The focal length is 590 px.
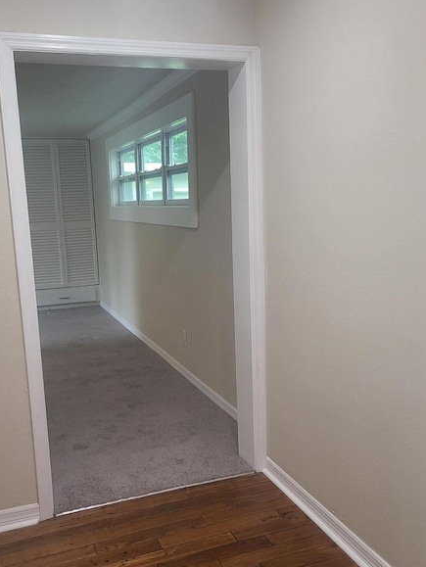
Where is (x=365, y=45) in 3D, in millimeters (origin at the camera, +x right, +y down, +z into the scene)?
(516, -803, 2021)

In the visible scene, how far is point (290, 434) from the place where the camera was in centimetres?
275

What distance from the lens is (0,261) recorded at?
97.7 inches

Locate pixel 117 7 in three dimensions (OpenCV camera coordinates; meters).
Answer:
(-0.41, -1.17, 2.54)

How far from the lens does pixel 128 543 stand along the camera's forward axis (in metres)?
2.44

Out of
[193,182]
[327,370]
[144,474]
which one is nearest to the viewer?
[327,370]

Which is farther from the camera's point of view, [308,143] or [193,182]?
[193,182]

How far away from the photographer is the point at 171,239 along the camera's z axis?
480 cm

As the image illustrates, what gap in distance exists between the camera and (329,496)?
7.98ft

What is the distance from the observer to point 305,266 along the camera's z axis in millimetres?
2505

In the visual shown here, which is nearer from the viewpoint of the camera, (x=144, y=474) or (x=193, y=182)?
(x=144, y=474)

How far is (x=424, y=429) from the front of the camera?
1.85 m

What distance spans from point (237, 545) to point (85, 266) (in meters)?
6.16

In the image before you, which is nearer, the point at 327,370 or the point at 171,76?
the point at 327,370

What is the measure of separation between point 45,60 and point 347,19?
50.3 inches

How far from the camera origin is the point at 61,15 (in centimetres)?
247

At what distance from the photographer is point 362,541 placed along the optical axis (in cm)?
221

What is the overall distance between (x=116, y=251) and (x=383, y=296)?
528cm

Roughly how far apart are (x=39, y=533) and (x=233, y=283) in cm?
157

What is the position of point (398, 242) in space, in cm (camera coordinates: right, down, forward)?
(60, -13, 191)

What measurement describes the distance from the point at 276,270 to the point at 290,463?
0.91 meters

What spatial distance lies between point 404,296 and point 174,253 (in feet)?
9.88

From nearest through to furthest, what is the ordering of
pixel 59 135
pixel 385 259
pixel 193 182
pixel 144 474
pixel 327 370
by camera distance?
pixel 385 259
pixel 327 370
pixel 144 474
pixel 193 182
pixel 59 135
